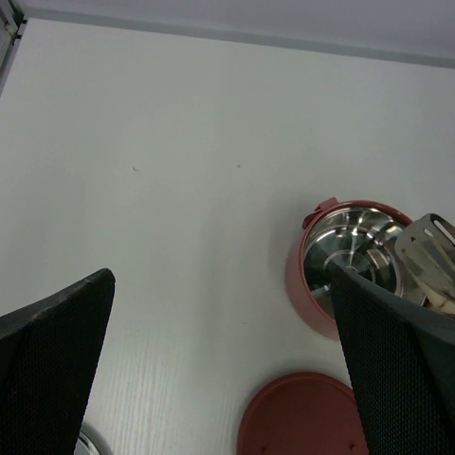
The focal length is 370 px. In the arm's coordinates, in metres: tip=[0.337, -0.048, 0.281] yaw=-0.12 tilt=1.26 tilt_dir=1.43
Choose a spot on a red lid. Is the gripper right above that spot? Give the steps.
Red lid: at (304, 414)
Going straight down, the gripper lands at: (206, 339)
Offset right in the picture ≈ 0.101 m
Offset up in the picture ≈ -0.073 m
Picture right, in the arm's axes = (cos(yaw), sin(yaw)) = (cos(-0.12), sin(-0.12)) = (0.993, -0.120)
Picture up, in the arm's axes = (-sin(yaw), cos(yaw)) = (0.120, 0.993)
Move = offset right · picture right + offset up · picture up = 0.101 · (0.993, -0.120) + (-0.073) · (0.120, 0.993) = (0.092, -0.085) m
New position = tip + move = (0.337, -0.048) + (0.092, -0.085) = (0.429, -0.133) m
Length of the move = √(0.092² + (-0.085)²) = 0.125 m
Lined up (within 0.02 m)? 0.125 ≥ 0.02, so no
